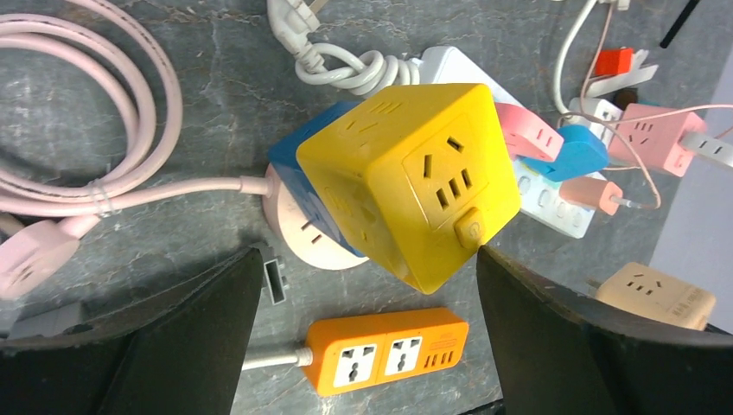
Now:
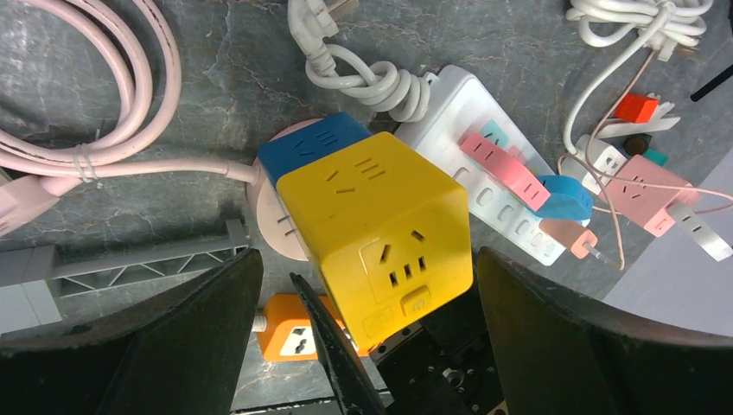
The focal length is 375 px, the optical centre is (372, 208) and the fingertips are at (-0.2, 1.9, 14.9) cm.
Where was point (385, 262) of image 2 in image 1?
[429, 177]
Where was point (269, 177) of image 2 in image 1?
[284, 176]
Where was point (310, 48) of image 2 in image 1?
[297, 45]
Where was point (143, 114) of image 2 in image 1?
[149, 138]
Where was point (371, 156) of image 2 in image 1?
[384, 101]
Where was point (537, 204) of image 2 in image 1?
[553, 152]
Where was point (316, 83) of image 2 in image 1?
[308, 81]
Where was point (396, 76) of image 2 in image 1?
[383, 61]
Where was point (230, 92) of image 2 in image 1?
[229, 109]
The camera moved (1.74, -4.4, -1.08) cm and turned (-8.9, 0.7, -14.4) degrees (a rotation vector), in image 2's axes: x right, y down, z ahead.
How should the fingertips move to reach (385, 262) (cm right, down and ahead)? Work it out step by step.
In image 1: (429, 177)
Lens distortion: small
With the camera's turn undone = (429, 177) rotated by (8.9, -0.7, 14.4) degrees = (439, 133)
Parallax in y = 133 − 262 = -129 px
Pixels from centre = 133 − 208 = -75 px
Depth = (focal length × move down − pixels from centre × move ahead) ÷ parallax = (375 × (-4.4) − (-75) × (-1.08)) ÷ (-129) = (-1650 − 81) ÷ (-129) = -1731 ÷ (-129) = 13.4 cm
Right of the camera = (x − centre x) × depth ÷ focal length = (385 − 372) × 13.4 ÷ 375 = 0.5 cm
Down from the camera = (y − centre y) × depth ÷ focal length = (262 − 208) × 13.4 ÷ 375 = 1.9 cm
From the fingertips = (right, down, depth) − fingertips = (0.5, 1.9, 13.4) − (-0.2, 1.9, 14.9) = (0.7, 0.0, -1.5) cm
Between the fingers? maybe
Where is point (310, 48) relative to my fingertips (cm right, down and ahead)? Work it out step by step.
In image 1: (297, 45)
Lens distortion: small
With the camera's turn undone = (297, 45) rotated by (8.9, -0.7, 14.4) degrees = (340, -46)
Parallax in y = -46 − 48 = -94 px
Pixels from centre = -46 − 208 = -254 px
Depth = (focal length × move down − pixels from centre × move ahead) ÷ parallax = (375 × (-4.4) − (-254) × (-1.08)) ÷ (-94) = (-1650 − 274.32) ÷ (-94) = -1924.32 ÷ (-94) = 20.5 cm
Right of the camera = (x − centre x) × depth ÷ focal length = (310 − 372) × 20.5 ÷ 375 = -3.4 cm
Down from the camera = (y − centre y) × depth ÷ focal length = (48 − 208) × 20.5 ÷ 375 = -8.7 cm
From the fingertips = (right, down, depth) − fingertips = (-3.4, -8.7, 20.5) − (-0.2, 1.9, 14.9) = (-3.2, -10.6, 5.6) cm
Between the fingers? no
